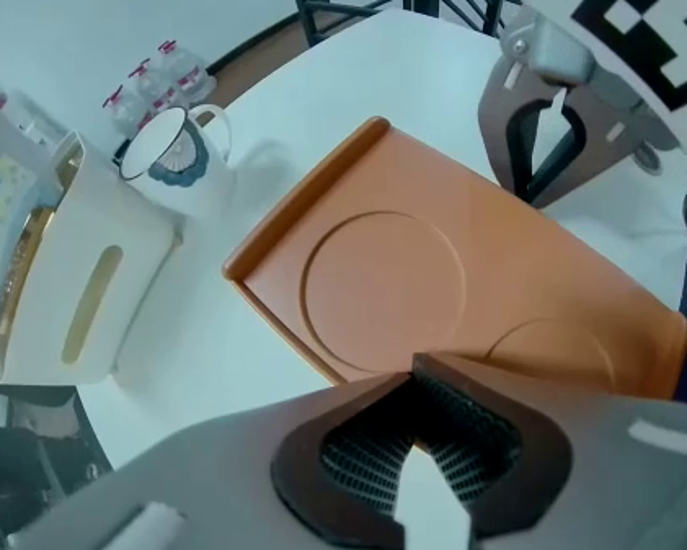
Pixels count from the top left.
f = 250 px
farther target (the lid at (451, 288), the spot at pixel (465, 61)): the spot at pixel (465, 61)
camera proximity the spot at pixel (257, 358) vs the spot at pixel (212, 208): the spot at pixel (257, 358)
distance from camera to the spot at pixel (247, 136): 0.253 metres
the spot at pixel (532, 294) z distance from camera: 0.095 metres
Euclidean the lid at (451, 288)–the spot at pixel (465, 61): 0.323 metres
